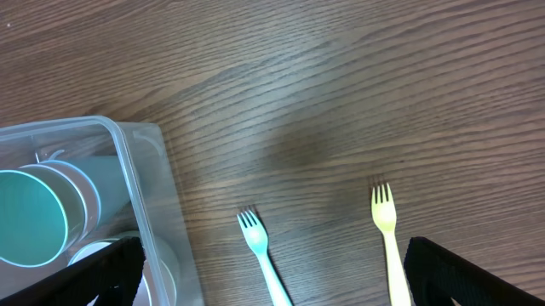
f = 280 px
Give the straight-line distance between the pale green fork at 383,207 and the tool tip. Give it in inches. 9.6 in.
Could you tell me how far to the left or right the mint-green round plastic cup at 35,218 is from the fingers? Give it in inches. I'd say 7.2 in left.
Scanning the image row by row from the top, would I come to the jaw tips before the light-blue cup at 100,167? No.
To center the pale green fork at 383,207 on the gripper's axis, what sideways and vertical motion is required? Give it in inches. It's 4.8 in right and 4.3 in down.
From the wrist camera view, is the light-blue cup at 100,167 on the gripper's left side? Yes
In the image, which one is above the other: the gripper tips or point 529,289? In the image, the gripper tips are above point 529,289.
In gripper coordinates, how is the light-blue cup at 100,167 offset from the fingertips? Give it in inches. You'd move 6.4 in left, 2.0 in down and 6.3 in forward.
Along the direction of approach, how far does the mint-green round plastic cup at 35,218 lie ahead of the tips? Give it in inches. Something like 3.9 in.
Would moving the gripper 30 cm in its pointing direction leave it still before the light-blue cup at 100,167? No
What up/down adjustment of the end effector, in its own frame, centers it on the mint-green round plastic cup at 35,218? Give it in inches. It's 2.5 in down in the gripper's frame.
